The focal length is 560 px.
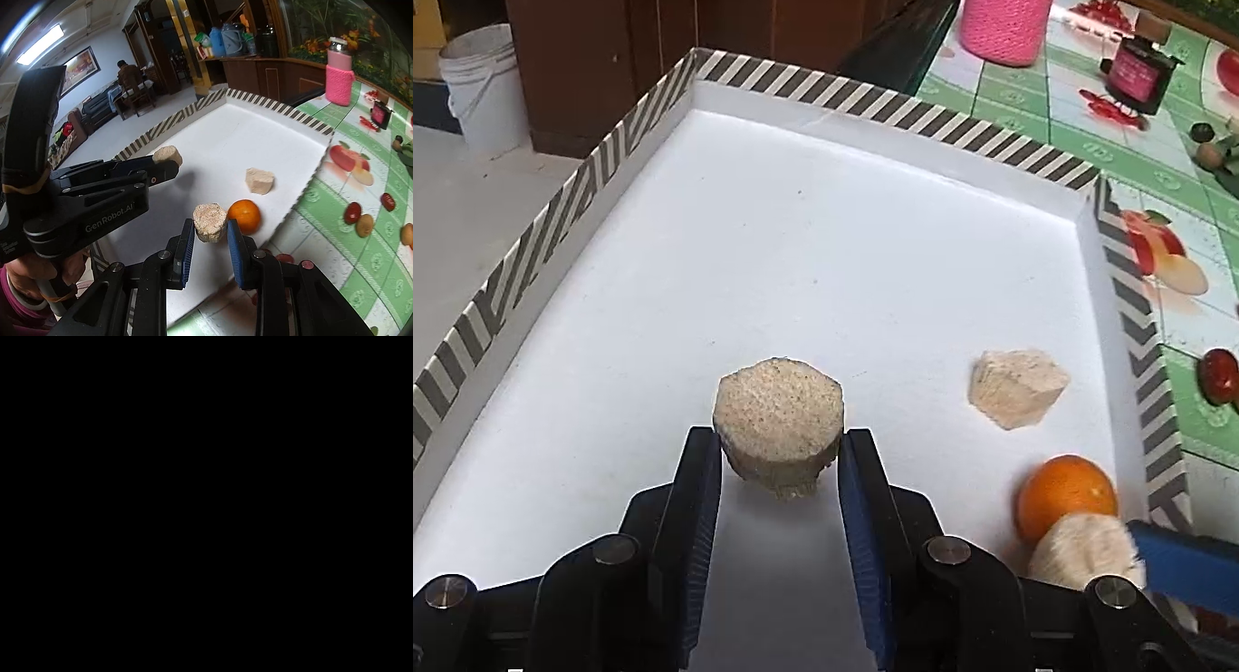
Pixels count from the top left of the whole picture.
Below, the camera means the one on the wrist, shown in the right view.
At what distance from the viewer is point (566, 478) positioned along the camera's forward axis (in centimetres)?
14.8

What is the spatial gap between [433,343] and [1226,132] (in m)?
1.455

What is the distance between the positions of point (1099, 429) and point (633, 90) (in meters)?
1.430

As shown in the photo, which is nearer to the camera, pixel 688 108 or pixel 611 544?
pixel 611 544

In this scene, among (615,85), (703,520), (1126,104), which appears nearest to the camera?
(703,520)

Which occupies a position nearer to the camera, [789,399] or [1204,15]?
[789,399]

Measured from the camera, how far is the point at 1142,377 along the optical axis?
190 mm

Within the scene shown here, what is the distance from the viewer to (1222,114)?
472 mm

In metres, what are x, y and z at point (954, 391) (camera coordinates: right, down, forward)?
(0.046, 0.020, 0.198)

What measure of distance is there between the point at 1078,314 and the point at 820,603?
17.1 cm

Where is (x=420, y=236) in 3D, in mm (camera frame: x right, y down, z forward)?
(-1120, -271, 1238)

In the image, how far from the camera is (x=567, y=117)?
140.9 cm

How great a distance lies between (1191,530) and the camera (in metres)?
0.138

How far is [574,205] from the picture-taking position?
179 mm

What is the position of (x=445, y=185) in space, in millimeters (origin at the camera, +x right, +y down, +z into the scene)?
(-1165, -459, 1385)

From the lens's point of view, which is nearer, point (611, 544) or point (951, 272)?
point (611, 544)

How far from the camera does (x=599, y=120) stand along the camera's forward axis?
1397 mm

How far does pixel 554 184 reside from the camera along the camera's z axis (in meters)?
1.430

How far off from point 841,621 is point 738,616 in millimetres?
29

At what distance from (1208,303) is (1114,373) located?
0.379 feet

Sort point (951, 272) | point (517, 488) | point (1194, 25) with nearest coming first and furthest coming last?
point (517, 488)
point (951, 272)
point (1194, 25)

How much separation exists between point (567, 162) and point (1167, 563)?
1722 mm

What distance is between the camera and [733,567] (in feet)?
0.478
